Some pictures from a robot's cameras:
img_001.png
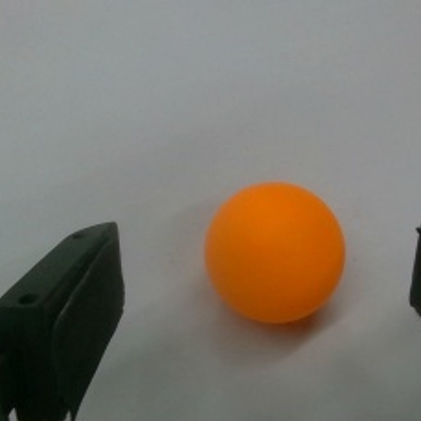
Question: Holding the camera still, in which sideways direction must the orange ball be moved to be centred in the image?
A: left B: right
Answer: A

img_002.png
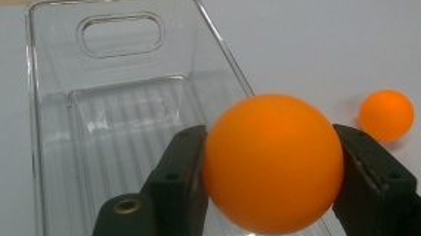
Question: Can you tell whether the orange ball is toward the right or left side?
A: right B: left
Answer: A

